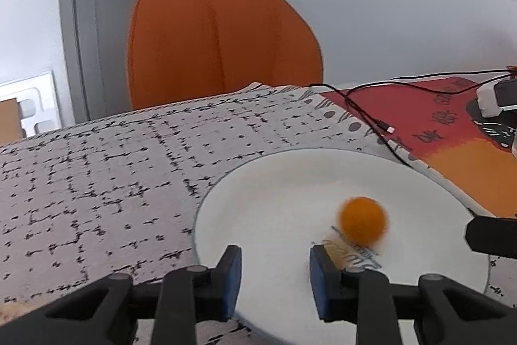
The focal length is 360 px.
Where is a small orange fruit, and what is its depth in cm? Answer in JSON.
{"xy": [362, 218], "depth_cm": 24.8}
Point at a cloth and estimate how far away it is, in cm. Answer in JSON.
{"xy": [29, 220], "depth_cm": 25.6}
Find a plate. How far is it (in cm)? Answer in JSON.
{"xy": [276, 205], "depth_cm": 28.4}
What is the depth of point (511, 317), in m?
0.063
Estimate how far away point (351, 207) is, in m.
0.254
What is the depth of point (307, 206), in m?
0.293
